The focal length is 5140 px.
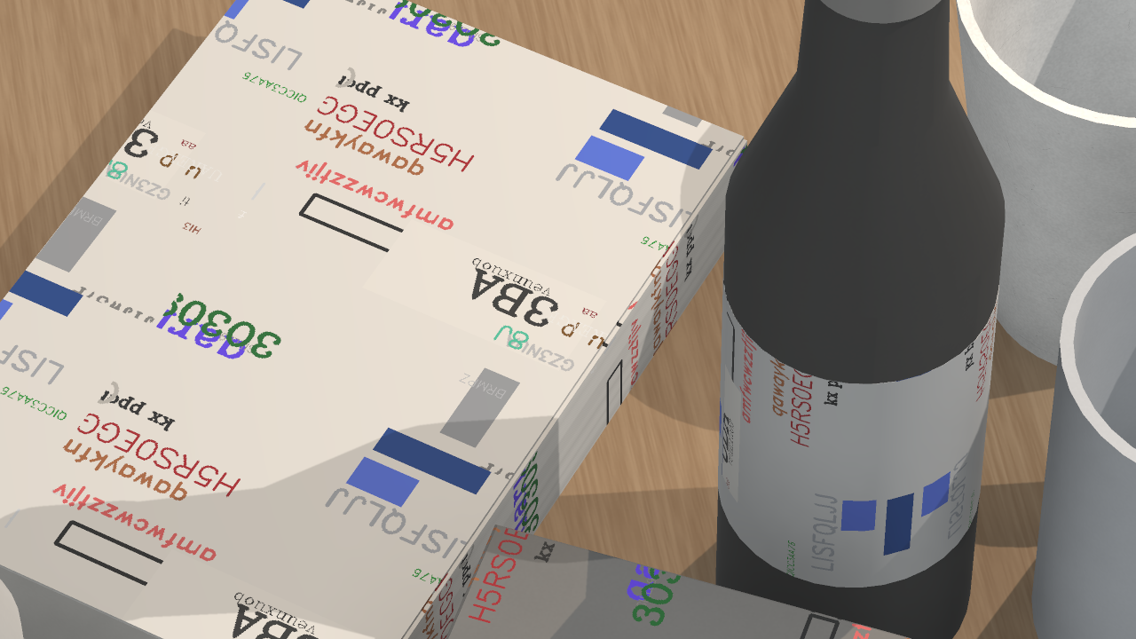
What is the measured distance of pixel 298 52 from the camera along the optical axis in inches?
50.04

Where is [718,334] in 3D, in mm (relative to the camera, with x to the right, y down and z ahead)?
(37, 4, 1255)

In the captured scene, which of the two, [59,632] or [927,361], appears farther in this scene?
[59,632]

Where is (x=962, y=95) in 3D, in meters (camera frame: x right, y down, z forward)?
(0.100, -0.057, 1.303)

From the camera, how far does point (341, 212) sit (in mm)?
1239

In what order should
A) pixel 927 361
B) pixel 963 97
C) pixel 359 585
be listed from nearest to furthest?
pixel 927 361 → pixel 359 585 → pixel 963 97

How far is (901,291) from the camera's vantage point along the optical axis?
1.079 m

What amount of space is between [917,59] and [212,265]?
0.245 metres

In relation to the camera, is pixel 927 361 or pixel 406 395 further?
pixel 406 395

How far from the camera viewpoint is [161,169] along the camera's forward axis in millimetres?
1248

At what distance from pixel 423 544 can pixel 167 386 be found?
76mm

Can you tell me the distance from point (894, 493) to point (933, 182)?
0.302 ft

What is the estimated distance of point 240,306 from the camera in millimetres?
1221

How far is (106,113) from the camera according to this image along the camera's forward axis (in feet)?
4.268

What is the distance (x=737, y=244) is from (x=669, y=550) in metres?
0.141

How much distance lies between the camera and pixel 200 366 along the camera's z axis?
47.64 inches

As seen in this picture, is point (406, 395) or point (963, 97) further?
point (963, 97)

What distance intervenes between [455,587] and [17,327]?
126 mm

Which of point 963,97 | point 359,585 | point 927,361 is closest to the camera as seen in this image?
point 927,361

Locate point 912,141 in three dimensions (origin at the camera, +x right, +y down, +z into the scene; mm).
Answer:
(71, -37, 1062)

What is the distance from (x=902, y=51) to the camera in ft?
3.412

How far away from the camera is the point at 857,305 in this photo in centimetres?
108.1

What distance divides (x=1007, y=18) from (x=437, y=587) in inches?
7.71
